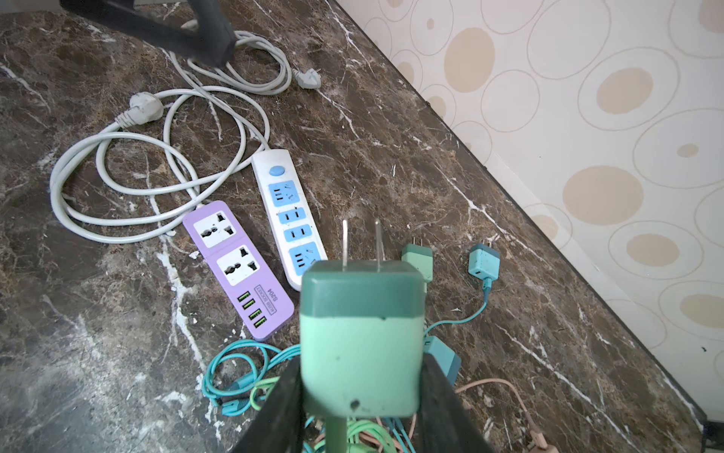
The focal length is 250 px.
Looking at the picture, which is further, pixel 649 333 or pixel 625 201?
pixel 649 333

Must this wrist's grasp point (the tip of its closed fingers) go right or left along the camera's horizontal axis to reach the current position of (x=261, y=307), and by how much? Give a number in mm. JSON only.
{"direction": "left", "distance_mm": 106}

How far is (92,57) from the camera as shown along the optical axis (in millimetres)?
371

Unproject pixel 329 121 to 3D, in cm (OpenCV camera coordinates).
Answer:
(-5.7, -17.2, 45.6)

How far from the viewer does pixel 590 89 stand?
1.301 feet

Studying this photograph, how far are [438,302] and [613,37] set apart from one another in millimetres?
428

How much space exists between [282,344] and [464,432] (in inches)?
10.60

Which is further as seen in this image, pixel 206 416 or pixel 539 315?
pixel 539 315

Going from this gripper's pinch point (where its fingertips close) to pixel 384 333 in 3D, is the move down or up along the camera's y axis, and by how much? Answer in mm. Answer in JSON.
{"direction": "up", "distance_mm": 18}

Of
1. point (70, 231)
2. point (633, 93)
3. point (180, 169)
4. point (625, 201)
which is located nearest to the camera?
point (70, 231)

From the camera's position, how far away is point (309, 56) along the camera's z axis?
0.516m

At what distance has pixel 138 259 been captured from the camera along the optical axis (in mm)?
283

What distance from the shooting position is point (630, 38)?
1.134ft

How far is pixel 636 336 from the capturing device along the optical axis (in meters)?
0.479

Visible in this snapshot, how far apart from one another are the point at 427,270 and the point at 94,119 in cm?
48.3

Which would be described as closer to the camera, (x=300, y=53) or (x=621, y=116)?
(x=621, y=116)

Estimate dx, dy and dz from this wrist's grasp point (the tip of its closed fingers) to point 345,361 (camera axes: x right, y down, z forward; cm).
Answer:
(-0.4, -1.0, -1.5)

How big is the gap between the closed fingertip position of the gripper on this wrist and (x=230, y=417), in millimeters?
239

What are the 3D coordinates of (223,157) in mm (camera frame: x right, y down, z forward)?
(-200, -89, 365)

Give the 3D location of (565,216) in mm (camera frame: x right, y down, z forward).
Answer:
(399, -14, 497)

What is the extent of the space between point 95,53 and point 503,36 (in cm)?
65.3

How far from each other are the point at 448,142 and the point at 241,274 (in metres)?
0.458

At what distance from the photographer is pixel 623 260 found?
0.457 metres

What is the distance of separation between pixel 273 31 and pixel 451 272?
556mm

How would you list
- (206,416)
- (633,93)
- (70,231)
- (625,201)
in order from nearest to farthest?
(206,416) < (70,231) < (633,93) < (625,201)

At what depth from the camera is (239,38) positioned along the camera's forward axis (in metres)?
0.451

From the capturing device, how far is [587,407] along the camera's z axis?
0.371 m
